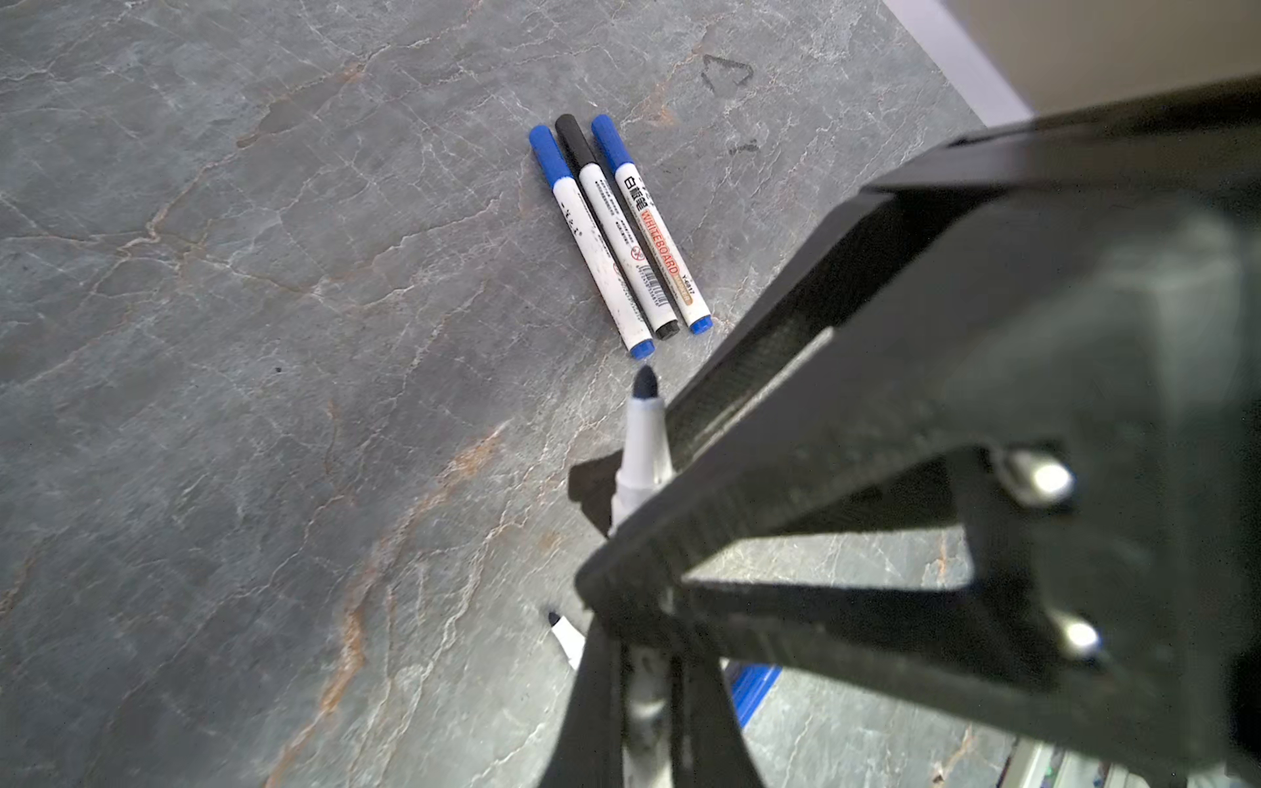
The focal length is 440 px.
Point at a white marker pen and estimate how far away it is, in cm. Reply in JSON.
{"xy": [619, 302], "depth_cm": 23.5}
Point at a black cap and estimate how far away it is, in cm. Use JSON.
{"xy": [575, 146], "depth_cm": 25.6}
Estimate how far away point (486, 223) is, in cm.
23.9
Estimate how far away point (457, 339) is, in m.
0.217
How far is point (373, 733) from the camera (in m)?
0.167
